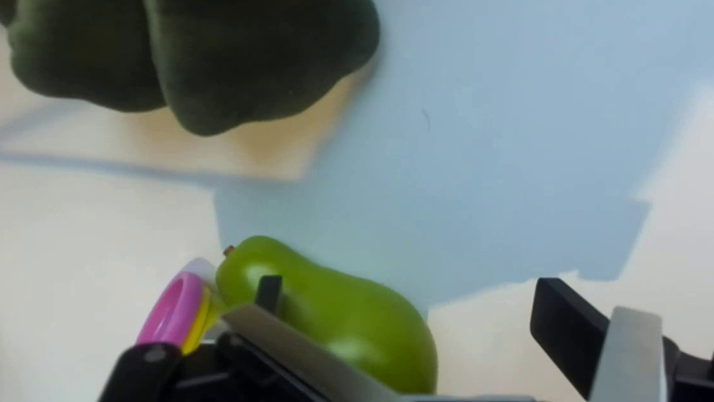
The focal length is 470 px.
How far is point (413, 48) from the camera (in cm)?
14.6
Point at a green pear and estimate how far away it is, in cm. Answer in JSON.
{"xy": [366, 314], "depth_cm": 17.3}
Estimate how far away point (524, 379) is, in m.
0.22
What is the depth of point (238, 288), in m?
0.19
